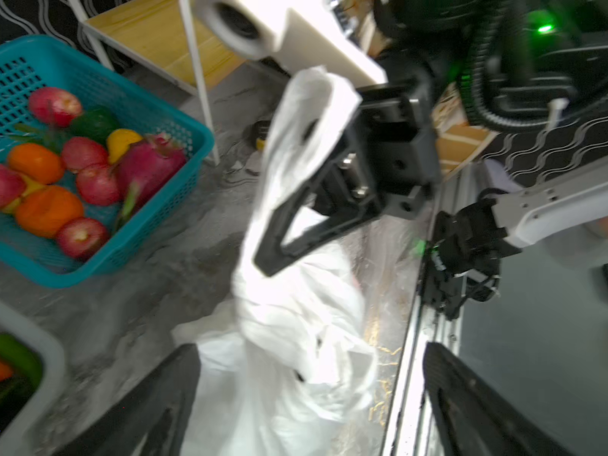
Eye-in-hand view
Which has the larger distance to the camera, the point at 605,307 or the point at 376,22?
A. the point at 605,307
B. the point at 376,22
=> A. the point at 605,307
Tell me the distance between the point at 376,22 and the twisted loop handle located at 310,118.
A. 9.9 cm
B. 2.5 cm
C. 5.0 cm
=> A. 9.9 cm
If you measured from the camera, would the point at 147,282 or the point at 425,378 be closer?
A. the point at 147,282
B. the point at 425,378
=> B. the point at 425,378
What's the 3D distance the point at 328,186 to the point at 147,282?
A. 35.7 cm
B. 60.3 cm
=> A. 35.7 cm
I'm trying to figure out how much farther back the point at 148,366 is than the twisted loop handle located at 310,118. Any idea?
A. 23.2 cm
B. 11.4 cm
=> A. 23.2 cm
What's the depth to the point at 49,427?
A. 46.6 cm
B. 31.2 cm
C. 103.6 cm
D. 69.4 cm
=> B. 31.2 cm
